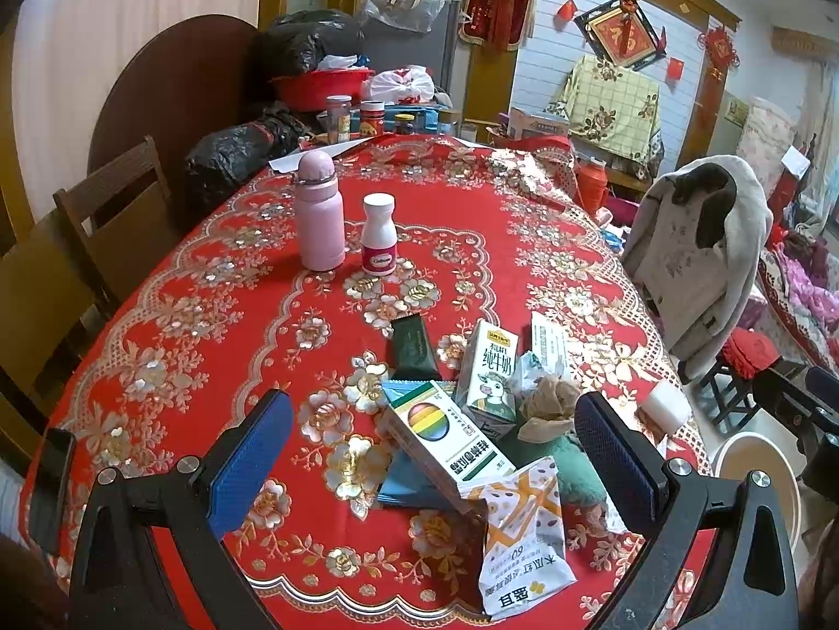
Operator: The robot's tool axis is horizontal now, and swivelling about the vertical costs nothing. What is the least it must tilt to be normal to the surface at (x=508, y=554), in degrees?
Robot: 39
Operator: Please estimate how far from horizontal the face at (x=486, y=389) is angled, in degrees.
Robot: 12
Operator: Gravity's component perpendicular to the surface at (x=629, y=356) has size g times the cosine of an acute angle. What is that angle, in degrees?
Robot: 0
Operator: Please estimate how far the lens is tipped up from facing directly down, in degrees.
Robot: 47
